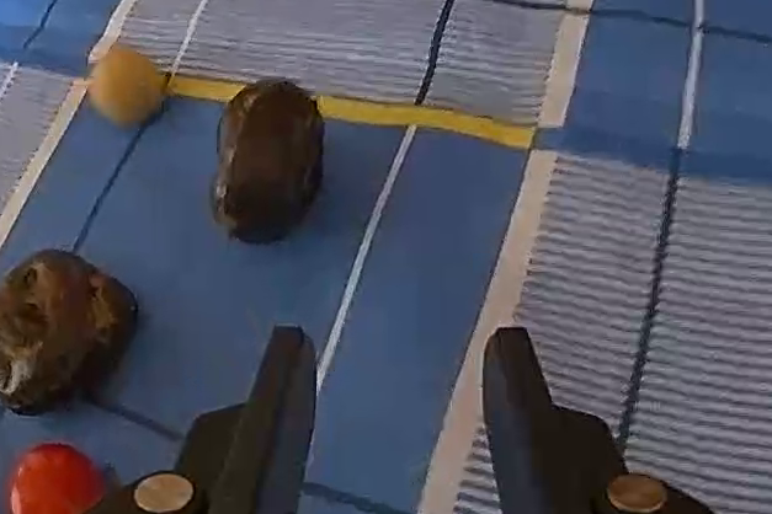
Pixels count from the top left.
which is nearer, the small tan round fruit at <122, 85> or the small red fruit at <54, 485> small red fruit
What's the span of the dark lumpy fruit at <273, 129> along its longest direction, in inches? 1.7
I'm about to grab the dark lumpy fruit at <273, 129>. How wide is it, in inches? 1.1
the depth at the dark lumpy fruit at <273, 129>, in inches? 7.4
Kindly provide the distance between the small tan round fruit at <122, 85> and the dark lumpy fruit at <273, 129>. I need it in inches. 3.4
